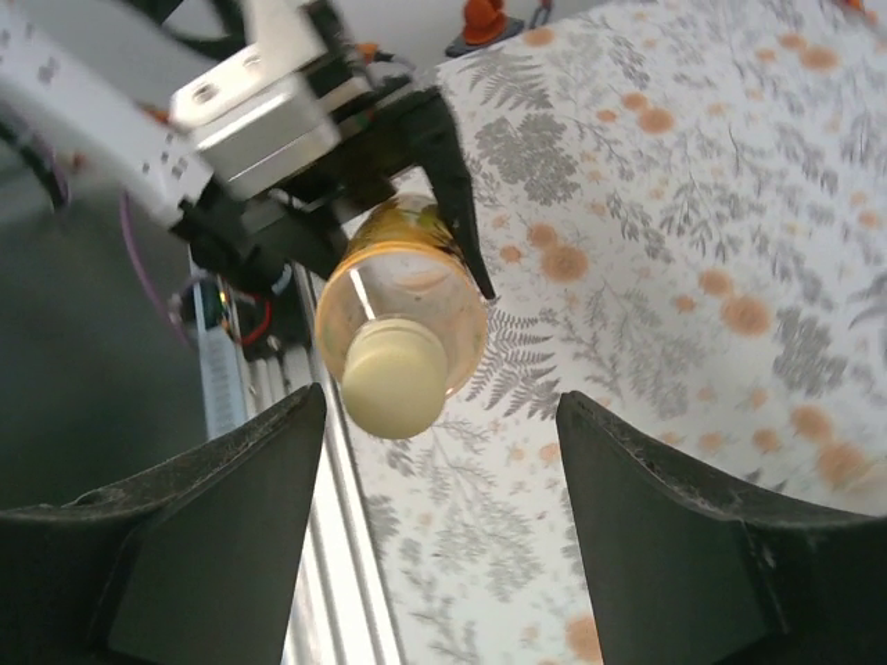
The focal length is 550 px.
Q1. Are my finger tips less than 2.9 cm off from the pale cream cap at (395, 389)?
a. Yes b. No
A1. a

